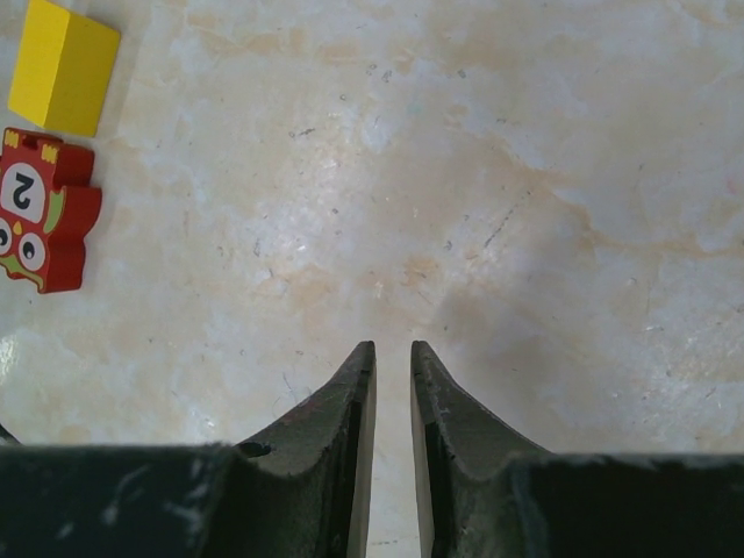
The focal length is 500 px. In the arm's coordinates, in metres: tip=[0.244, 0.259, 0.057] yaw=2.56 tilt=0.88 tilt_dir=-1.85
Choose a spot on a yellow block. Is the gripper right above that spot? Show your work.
Yellow block: pixel (69, 45)
Spot straight below the gripper: (435, 332)
Error right in the picture ~ -0.153 m
Error up in the picture ~ 0.117 m
Picture right, in the arm's axes = (cos(yaw), sin(yaw)) = (cos(2.56), sin(2.56)) = (-0.836, 0.549)
Picture up, in the arm's axes = (-sin(yaw), cos(yaw)) = (-0.549, -0.836)
Move = error right * picture right + error up * picture up = -0.153 * (-0.836, 0.549) + 0.117 * (-0.549, -0.836) = (0.064, -0.182) m
Goal = tip + move = (0.244, 0.259) + (0.064, -0.182) = (0.308, 0.077) m
Distance to move = sqrt(0.064**2 + (-0.182)**2) = 0.193 m
Lined up (within 0.02 m)? 0.193 >= 0.02, so no
